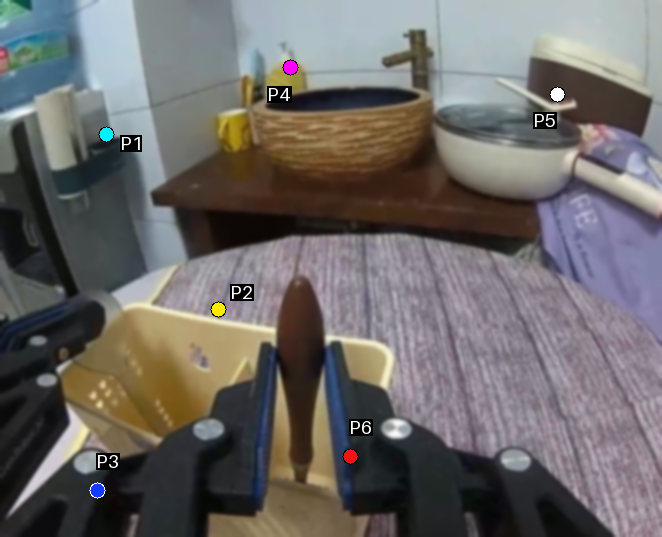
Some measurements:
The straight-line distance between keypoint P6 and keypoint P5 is 83.0 centimeters.
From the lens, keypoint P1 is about 83.0 centimeters away.
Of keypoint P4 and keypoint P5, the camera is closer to keypoint P5.
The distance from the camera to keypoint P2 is 43.1 centimeters.
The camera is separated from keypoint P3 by 5.5 centimeters.
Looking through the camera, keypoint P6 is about 7.4 centimeters away.
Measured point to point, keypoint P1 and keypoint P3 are 100.4 centimeters apart.
